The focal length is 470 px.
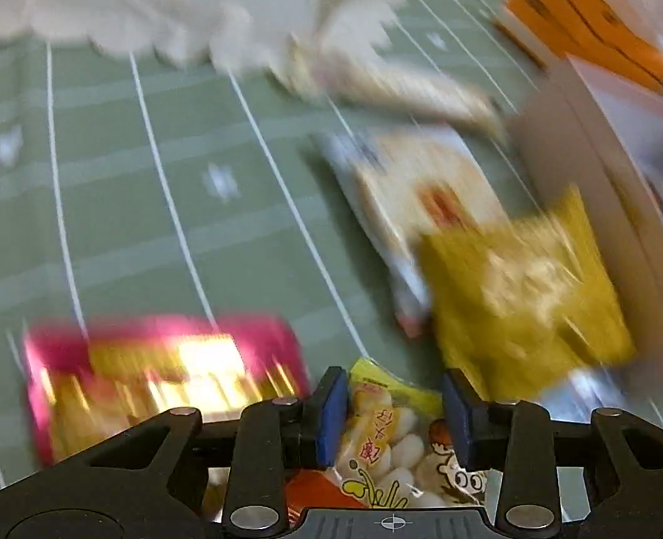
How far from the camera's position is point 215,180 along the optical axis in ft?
0.648

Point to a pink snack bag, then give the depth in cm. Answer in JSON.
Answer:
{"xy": [159, 375], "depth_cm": 14.5}

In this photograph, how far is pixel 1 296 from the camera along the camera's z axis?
0.473 feet

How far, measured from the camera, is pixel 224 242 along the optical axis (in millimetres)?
185

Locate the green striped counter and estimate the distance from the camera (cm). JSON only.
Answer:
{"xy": [109, 182], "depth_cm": 18.2}

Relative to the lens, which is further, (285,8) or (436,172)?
(285,8)

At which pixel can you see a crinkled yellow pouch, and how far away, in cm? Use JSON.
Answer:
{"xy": [521, 288], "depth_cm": 16.5}

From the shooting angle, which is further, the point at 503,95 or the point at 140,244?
the point at 503,95

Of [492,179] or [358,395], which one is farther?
[492,179]

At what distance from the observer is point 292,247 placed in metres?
0.193

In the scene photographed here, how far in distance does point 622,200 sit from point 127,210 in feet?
0.755

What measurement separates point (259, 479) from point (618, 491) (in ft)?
0.193

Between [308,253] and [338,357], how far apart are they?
4.6 cm

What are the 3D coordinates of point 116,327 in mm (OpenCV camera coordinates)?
(-78, 21, 156)

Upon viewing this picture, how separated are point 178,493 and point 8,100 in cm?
21.4

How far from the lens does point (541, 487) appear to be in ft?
0.209

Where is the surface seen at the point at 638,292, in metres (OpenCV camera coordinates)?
(0.147, 0.011, 0.190)

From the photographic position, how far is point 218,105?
8.59 inches

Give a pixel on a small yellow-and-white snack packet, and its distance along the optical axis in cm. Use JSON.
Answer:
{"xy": [390, 444], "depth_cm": 14.0}

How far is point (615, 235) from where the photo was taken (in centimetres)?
20.4

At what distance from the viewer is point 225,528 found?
60 mm
